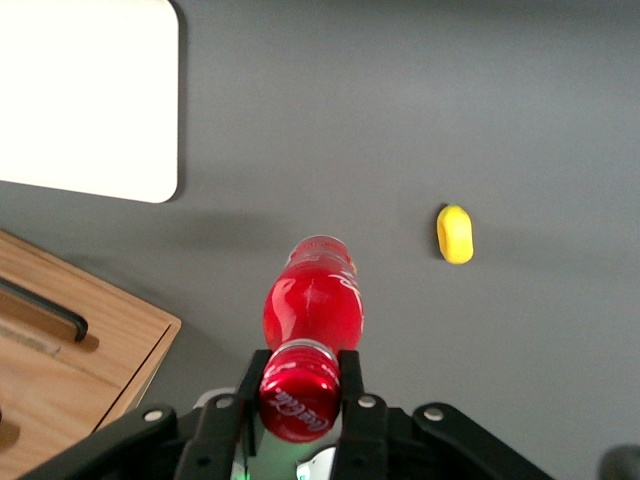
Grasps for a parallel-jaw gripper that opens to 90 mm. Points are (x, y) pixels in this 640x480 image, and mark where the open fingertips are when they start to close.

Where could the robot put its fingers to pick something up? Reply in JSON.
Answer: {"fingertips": [[430, 233], [473, 229]]}

